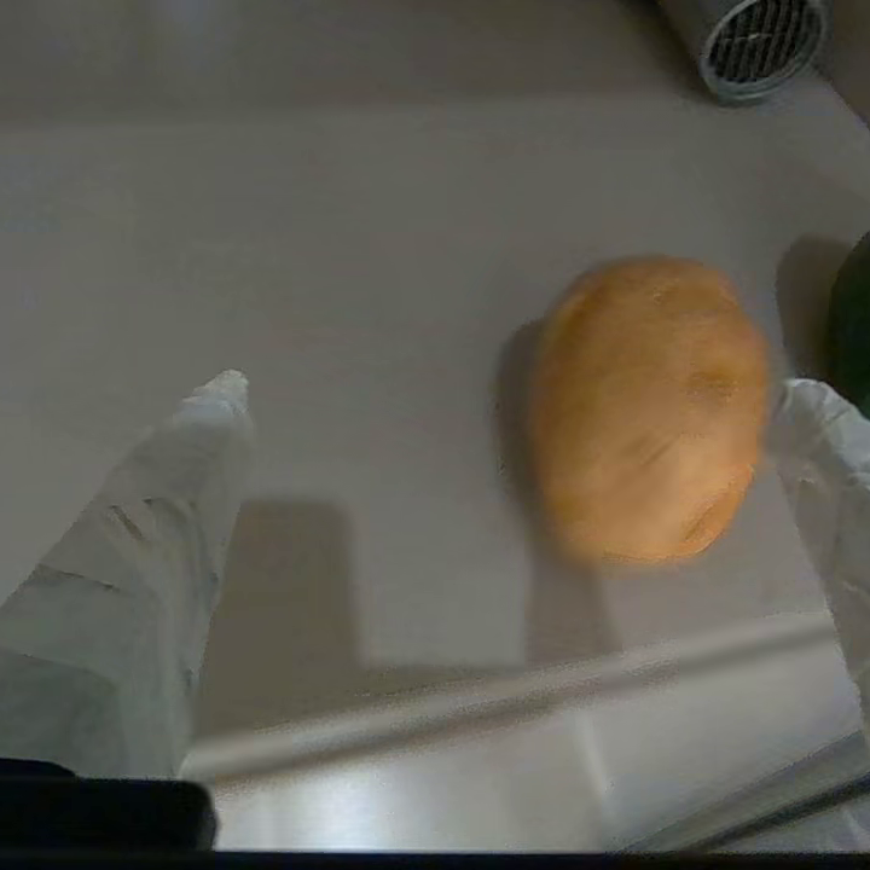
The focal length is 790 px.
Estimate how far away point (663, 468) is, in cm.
18.0
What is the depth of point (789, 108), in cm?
36.5
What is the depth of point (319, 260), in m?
0.283
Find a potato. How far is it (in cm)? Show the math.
Pixel: (654, 370)
Edges: (645, 561), (651, 257)
Apparent span = sqrt((651 - 645)**2 + (561 - 257)**2) = 304 px
Actual span ~ 7.7 cm
Distance from the camera = focal length * actual span / apparent span = 790 * 7.7 / 304 = 20.0 cm
